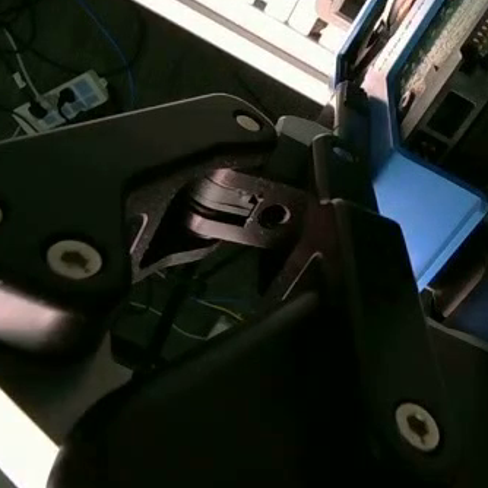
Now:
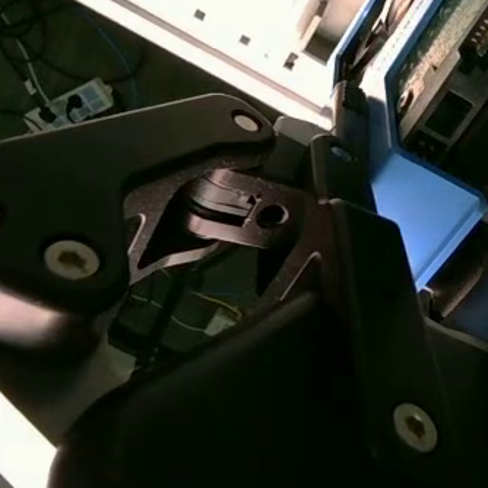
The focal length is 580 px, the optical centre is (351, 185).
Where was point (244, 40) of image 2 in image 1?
[260, 4]
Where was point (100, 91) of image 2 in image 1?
[94, 84]
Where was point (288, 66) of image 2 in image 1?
[313, 36]
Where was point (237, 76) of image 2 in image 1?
[252, 52]
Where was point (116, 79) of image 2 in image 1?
[111, 72]
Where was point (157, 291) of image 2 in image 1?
[156, 299]
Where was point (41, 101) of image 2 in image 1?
[31, 95]
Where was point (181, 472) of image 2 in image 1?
on the gripper
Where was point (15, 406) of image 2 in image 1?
on the gripper
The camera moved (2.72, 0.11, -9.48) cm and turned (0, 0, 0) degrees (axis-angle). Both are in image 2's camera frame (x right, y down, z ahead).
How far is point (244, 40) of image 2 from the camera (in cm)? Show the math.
Same point in image 1: (260, 4)
Lens distortion: small
Corrected for the turn = (260, 4) rotated by (0, 0, 0) degrees = (260, 4)
Parallax in y = 4 - 40 = -36 px
Pixels from centre = 4 - 185 = -181 px
Depth = (focal length * move down - pixels from centre * move ahead) / parallax = (580 * 0.11 - (-181) * (-9.48)) / (-36) = (63.8 - 1715.88) / (-36) = -1652.08 / (-36) = 45.9 cm
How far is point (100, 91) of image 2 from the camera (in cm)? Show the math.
Same point in image 1: (94, 84)
Lens distortion: small
Corrected for the turn = (94, 84) rotated by (0, 0, 0) degrees = (94, 84)
Parallax in y = 84 - 91 = -7 px, too small to triangulate
Depth by eye: about 138.2 cm
